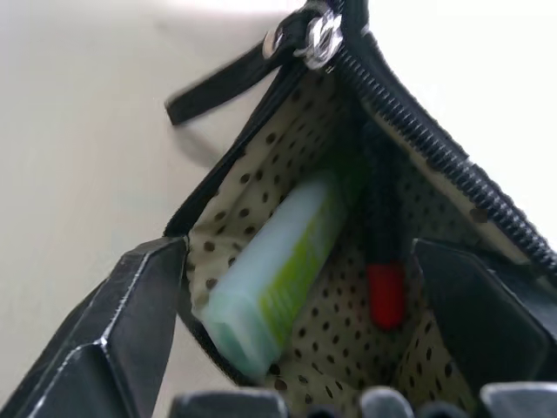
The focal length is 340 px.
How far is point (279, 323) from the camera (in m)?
0.093
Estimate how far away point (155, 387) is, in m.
0.070
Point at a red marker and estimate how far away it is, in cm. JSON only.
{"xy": [385, 261], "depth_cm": 12.3}
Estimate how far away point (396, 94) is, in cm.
7.6
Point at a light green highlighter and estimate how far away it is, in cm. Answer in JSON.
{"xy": [273, 279], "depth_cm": 9.1}
